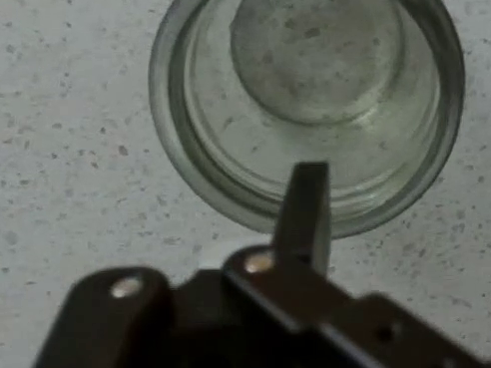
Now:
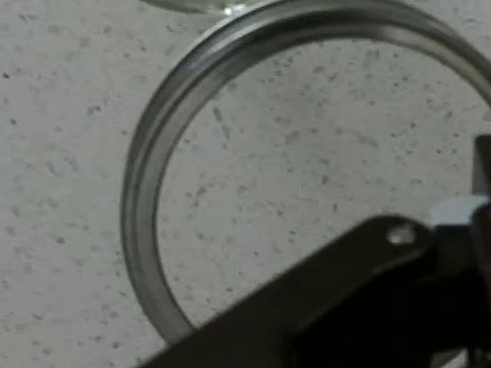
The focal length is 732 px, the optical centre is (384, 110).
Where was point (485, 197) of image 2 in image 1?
on the gripper
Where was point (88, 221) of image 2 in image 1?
out of view
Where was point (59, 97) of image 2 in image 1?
hidden
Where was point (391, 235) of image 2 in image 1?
on the gripper
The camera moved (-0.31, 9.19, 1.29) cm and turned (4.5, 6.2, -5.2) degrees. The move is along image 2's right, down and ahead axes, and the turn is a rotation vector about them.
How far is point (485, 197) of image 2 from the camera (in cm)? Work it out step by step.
In image 1: it moves with the camera, so can't triangulate
Depth ≈ 14.4 cm
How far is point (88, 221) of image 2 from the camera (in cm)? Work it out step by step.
In image 1: out of view, so can't triangulate
Depth ≈ 27.5 cm
